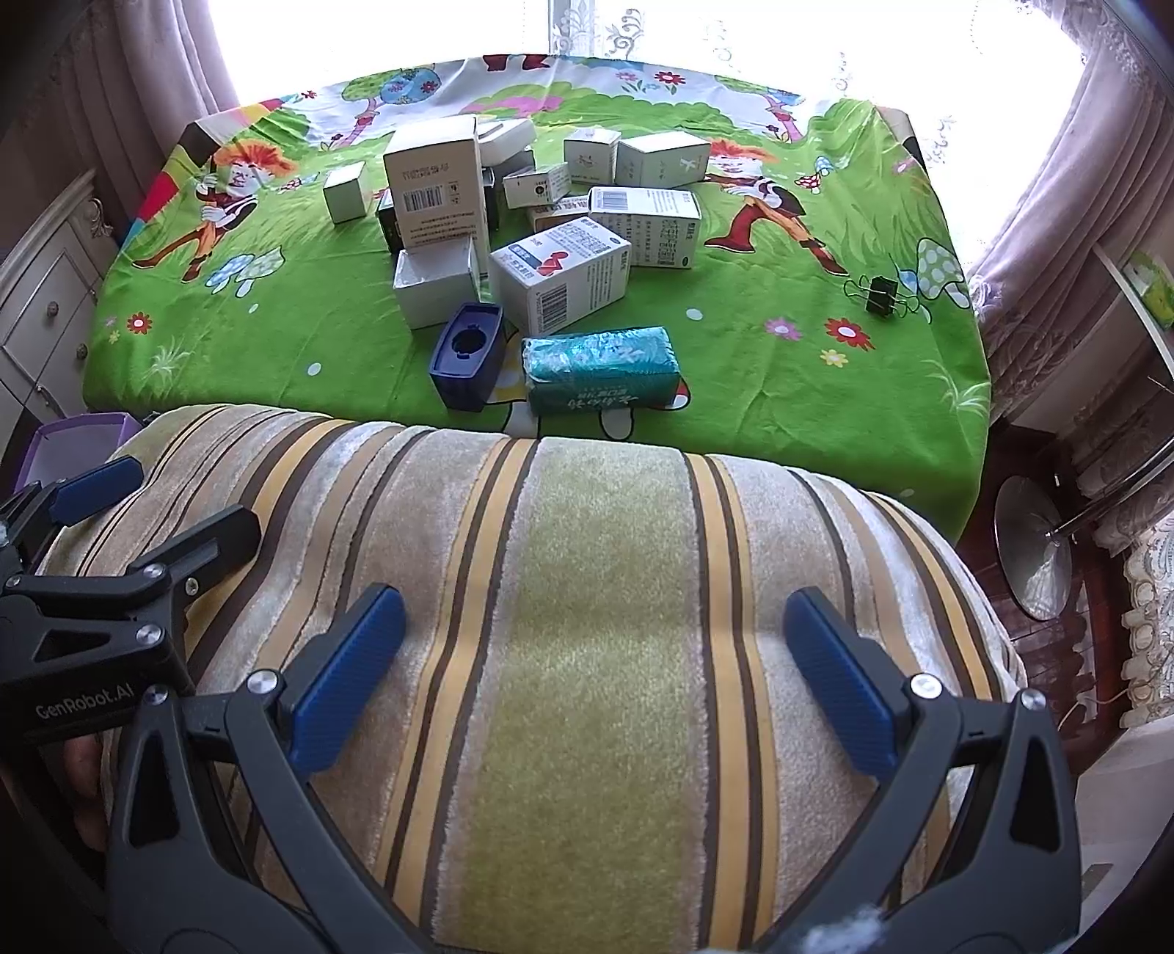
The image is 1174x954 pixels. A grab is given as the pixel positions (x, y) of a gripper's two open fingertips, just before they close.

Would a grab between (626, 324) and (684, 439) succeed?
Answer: Yes

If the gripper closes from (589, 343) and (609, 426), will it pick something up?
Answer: Yes

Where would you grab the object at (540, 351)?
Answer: [[511, 383], [684, 376]]

